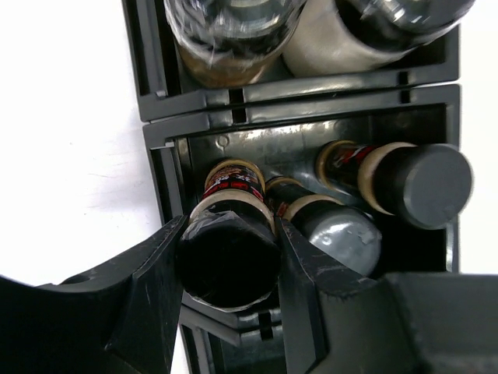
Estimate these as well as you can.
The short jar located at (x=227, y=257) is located 0.042 meters from the end effector's fingertips.
